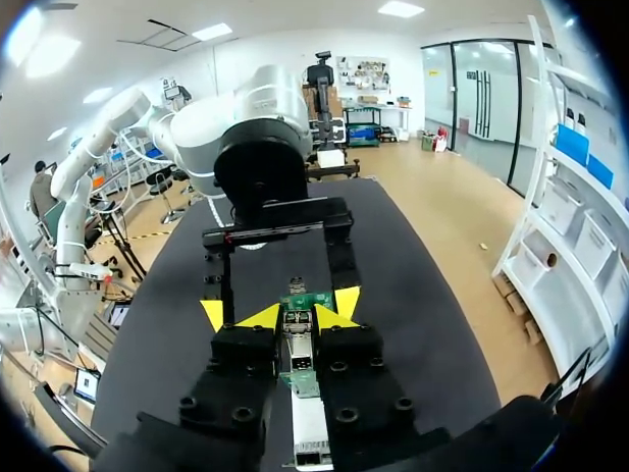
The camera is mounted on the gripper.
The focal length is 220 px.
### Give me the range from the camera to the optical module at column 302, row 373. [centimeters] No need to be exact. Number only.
13

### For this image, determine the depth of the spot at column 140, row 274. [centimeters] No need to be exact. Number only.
131

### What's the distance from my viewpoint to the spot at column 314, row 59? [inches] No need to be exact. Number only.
107

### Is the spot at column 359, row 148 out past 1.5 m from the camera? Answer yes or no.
yes

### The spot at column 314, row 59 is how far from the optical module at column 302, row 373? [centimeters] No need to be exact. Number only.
401

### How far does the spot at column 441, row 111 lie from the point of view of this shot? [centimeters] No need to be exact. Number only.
307

